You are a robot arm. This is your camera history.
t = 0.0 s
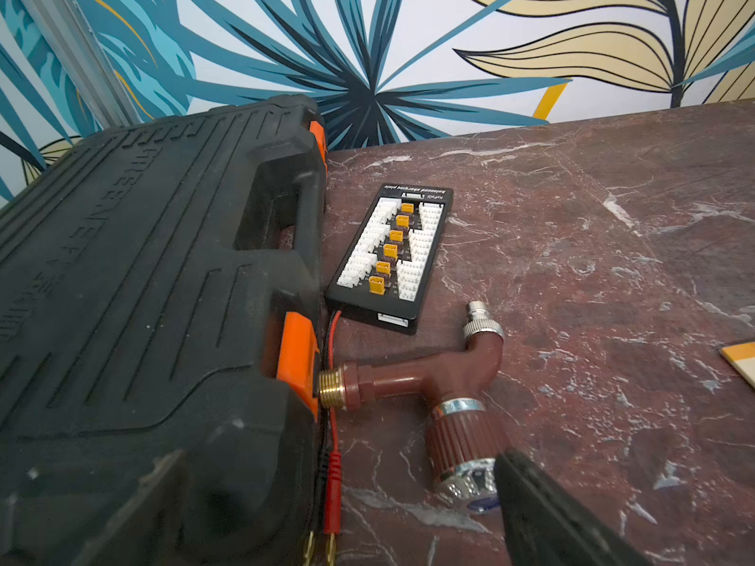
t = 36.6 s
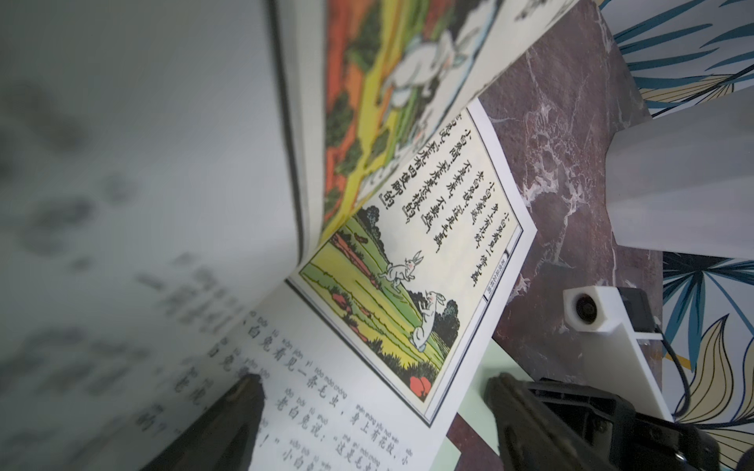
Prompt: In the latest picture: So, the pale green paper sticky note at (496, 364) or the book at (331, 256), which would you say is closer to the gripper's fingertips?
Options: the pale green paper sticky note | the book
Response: the book

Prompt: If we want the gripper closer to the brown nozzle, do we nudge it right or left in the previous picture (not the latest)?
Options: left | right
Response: right

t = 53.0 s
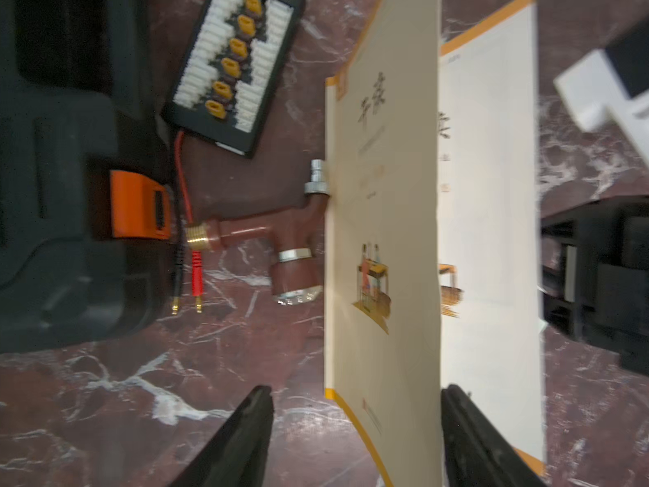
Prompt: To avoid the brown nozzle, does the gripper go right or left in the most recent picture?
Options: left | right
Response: right

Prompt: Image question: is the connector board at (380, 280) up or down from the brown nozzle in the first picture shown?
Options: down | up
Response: up

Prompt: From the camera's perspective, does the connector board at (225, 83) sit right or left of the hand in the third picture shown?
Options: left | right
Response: left

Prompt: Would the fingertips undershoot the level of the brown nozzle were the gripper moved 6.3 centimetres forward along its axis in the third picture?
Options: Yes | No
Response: Yes

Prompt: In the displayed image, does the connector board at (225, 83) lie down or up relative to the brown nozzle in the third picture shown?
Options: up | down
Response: up

